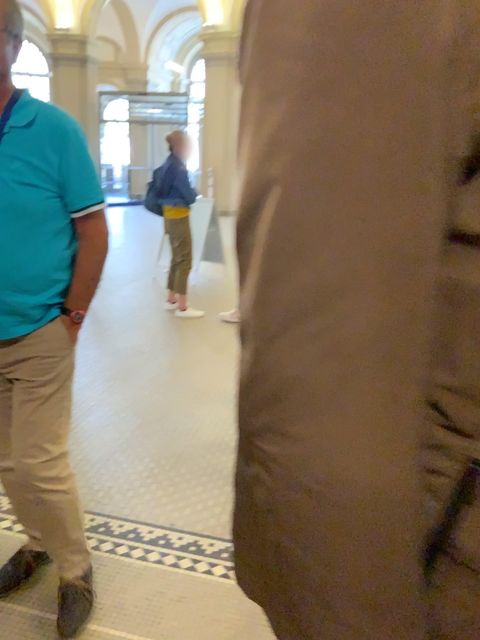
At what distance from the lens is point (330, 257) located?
1.16ft

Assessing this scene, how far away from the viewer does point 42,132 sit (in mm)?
1401

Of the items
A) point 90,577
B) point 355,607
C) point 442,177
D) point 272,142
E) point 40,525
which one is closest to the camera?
point 442,177

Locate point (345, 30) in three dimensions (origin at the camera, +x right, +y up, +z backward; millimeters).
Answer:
(64, 178, -330)

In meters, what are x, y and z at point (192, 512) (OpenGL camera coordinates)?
(-0.20, -0.80, -2.19)

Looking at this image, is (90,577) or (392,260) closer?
(392,260)

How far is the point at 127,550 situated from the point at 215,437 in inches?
35.4

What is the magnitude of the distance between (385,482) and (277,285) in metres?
0.16

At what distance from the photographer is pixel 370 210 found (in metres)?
0.34

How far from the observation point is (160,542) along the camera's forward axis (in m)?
2.02

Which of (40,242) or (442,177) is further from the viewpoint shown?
(40,242)

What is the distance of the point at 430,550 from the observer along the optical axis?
44 centimetres

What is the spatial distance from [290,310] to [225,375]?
3288 millimetres

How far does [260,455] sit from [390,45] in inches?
12.1

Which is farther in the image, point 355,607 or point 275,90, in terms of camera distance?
point 355,607

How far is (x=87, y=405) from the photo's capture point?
316cm

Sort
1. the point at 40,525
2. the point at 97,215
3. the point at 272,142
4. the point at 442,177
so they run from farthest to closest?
the point at 40,525 → the point at 97,215 → the point at 272,142 → the point at 442,177

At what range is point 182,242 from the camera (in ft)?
16.1

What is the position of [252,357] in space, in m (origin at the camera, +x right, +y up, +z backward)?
(0.01, -0.03, -0.41)

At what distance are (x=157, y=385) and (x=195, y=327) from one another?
1252 millimetres

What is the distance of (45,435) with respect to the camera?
5.04ft

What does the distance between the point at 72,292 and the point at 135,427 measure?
1.51 m

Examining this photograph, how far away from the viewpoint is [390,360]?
35 cm
